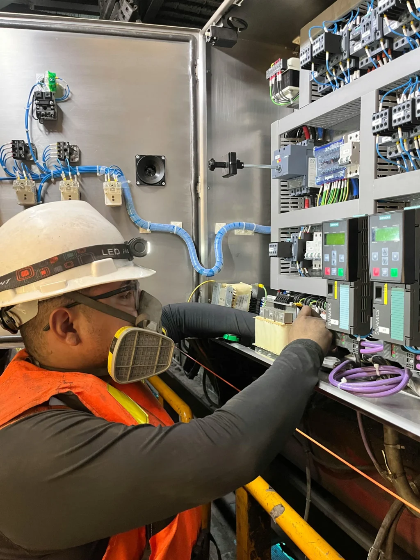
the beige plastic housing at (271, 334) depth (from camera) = 3.5 ft.
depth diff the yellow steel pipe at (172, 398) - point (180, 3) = -1.6 ft.
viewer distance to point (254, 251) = 5.4 ft.
